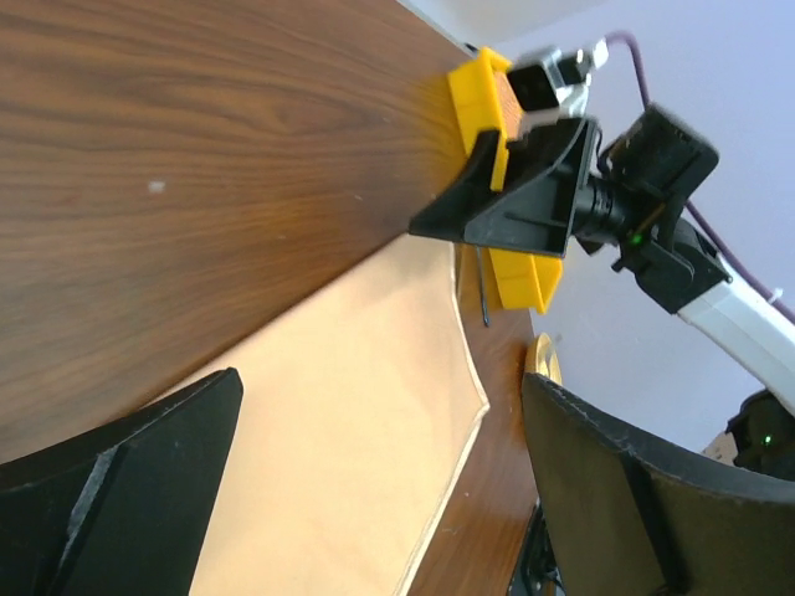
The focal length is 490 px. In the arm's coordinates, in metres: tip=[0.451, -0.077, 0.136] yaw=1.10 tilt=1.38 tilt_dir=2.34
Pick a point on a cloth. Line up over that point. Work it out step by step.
Cloth: pixel (365, 404)
Spot straight below the gripper: (130, 408)
Gap right in the image ≈ 0.184 m
Gap up in the image ≈ 0.025 m
Image right, in the arm's axes = (cos(yaw), sin(yaw)) = (cos(1.10), sin(1.10)) = (0.454, 0.891)
Image up, in the arm's axes = (-sin(yaw), cos(yaw)) = (-0.891, 0.454)
Move = gap right × image right + gap up × image up = 0.184 × (0.454, 0.891) + 0.025 × (-0.891, 0.454) = (0.061, 0.175) m
Target = tip + move = (0.451, -0.077) + (0.061, 0.175) = (0.512, 0.098) m
Length of the move = √(0.061² + 0.175²) = 0.185 m
Already lined up (within 0.02 m)? 0.185 ≥ 0.02, so no
